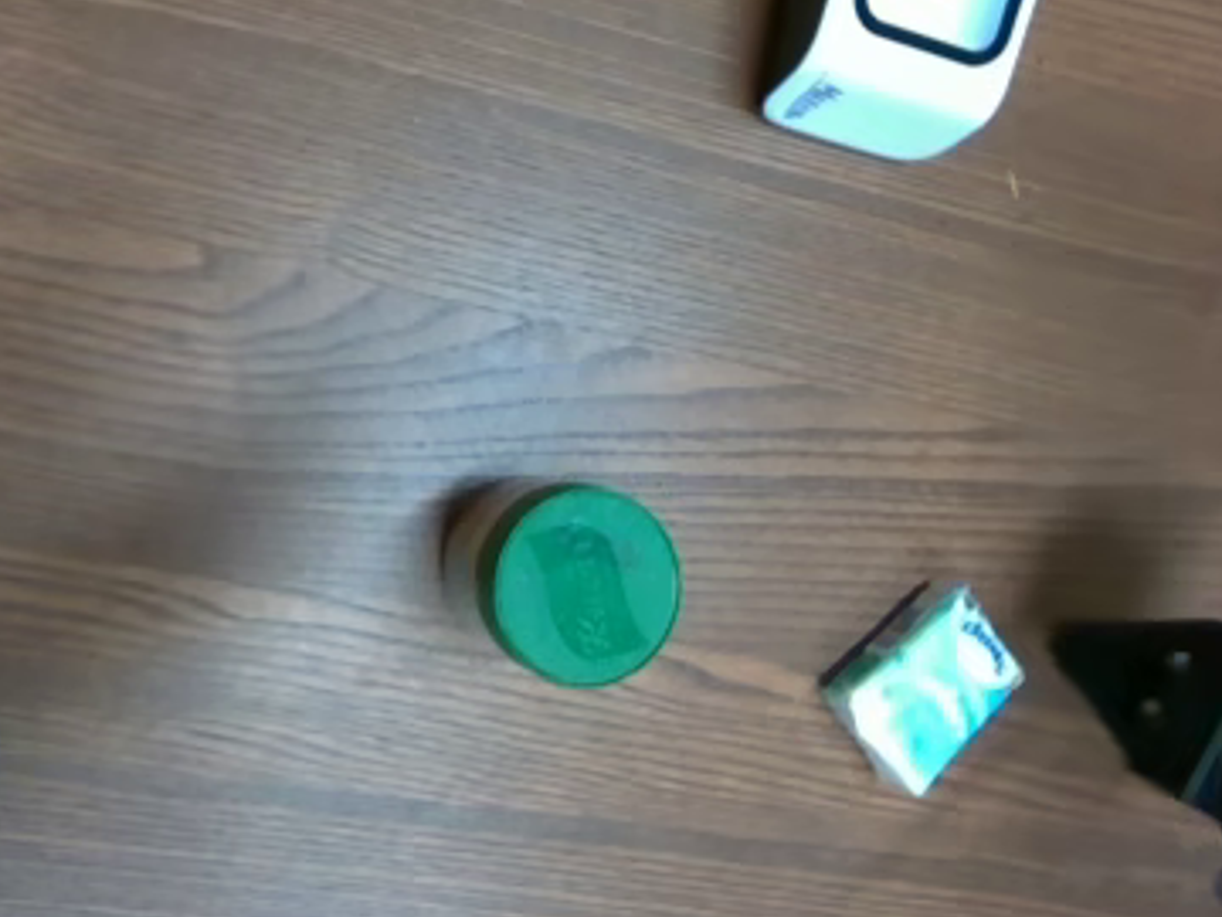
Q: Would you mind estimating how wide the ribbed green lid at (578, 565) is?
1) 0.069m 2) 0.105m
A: 1
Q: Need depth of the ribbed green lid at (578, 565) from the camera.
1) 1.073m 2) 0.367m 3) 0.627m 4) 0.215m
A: 2
